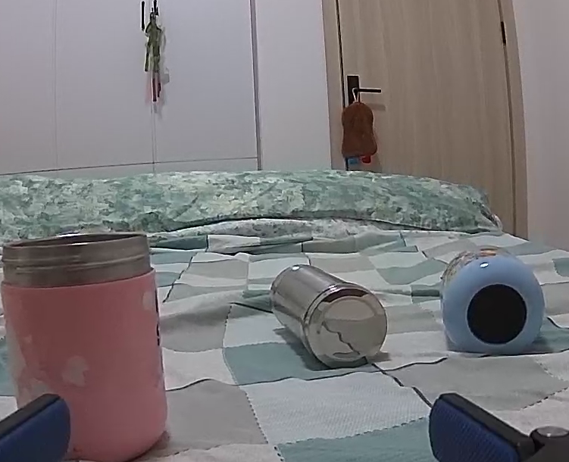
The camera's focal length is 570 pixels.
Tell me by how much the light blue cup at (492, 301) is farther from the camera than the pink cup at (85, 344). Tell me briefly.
0.15 m farther.
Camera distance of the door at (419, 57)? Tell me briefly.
Maybe 2.39 m.
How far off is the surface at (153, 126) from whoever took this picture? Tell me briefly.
It's roughly 2.28 m from the lens.
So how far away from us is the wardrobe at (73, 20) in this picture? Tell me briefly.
That's 2.21 m.
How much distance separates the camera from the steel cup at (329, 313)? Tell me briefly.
About 0.41 m.
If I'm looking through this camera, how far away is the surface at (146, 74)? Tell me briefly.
About 2.26 m from the camera.
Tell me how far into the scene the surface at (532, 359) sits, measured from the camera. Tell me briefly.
Looks like 0.37 m.
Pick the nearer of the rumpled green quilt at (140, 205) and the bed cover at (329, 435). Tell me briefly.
Going with the bed cover.
